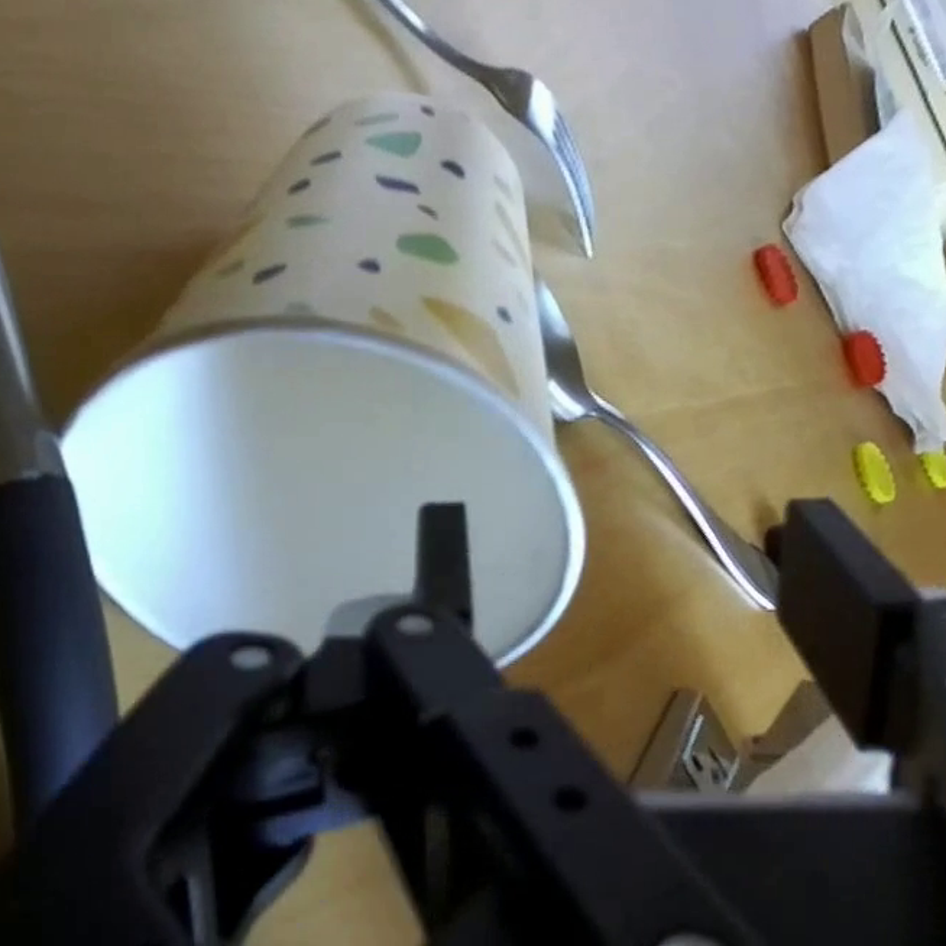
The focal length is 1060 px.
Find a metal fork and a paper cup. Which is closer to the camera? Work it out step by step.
Metal fork: pixel (515, 87), depth ≈ 34.9 cm
Paper cup: pixel (323, 401), depth ≈ 14.9 cm
Comparison: 14.9 < 34.9
Closer: paper cup
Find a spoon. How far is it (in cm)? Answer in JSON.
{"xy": [580, 405], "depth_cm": 32.2}
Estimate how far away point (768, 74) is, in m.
0.65
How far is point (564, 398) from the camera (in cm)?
31.4
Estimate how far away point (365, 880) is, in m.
0.21
